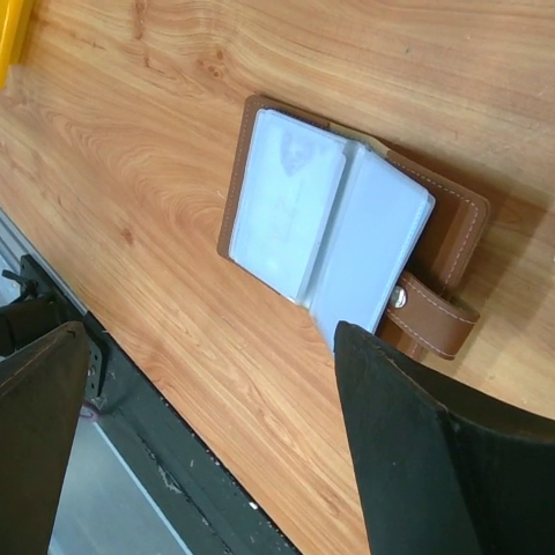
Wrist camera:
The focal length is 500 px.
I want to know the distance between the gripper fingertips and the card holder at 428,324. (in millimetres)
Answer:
117 mm in a straight line.
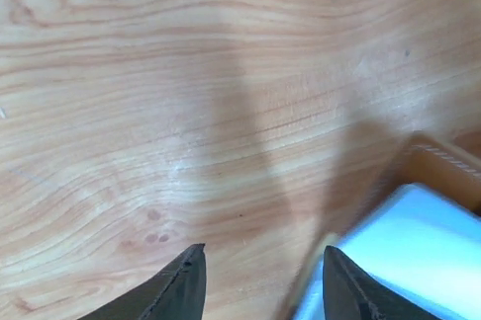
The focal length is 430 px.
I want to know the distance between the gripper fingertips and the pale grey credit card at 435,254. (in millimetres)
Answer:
67 mm in a straight line.
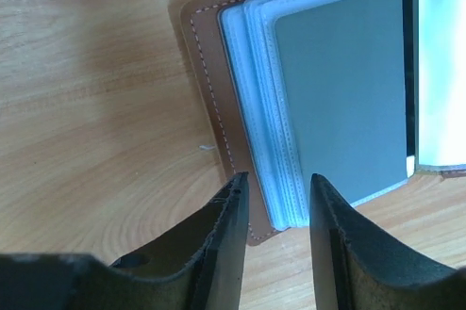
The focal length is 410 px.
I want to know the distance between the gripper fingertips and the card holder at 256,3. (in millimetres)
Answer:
63 mm in a straight line.
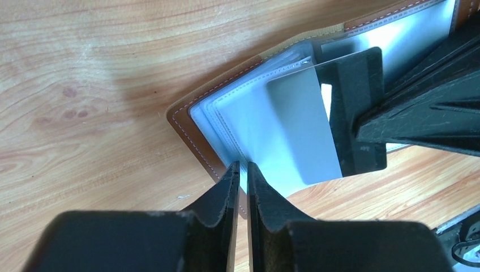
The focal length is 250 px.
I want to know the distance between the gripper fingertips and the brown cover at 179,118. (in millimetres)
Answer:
47 mm in a straight line.
